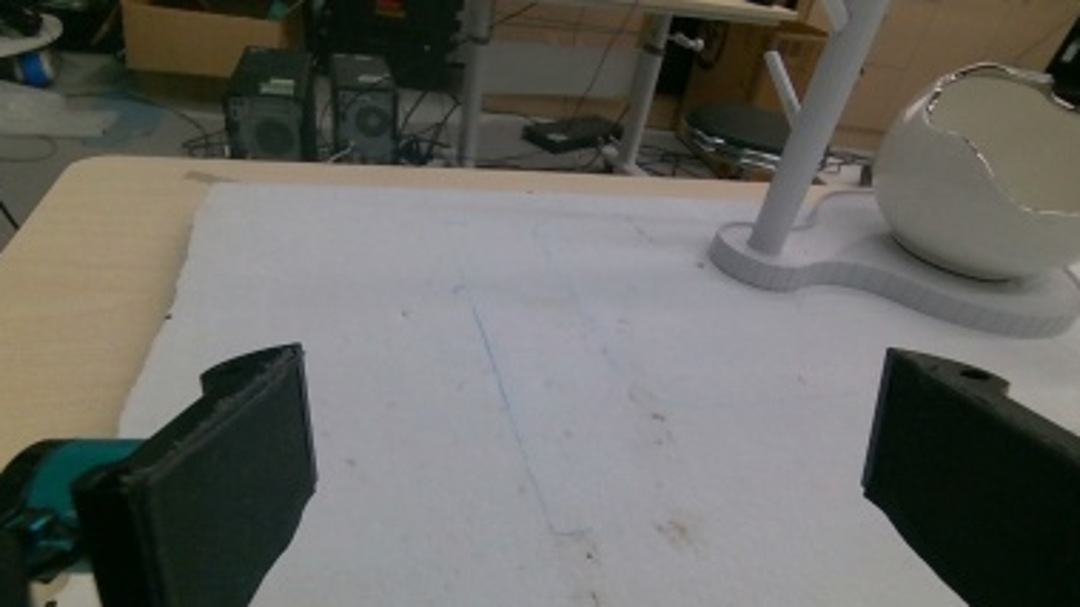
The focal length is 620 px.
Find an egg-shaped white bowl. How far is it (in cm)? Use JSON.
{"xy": [1024, 212], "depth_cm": 32.0}
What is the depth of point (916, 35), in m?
2.600
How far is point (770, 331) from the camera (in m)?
0.315
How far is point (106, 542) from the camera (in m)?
0.056
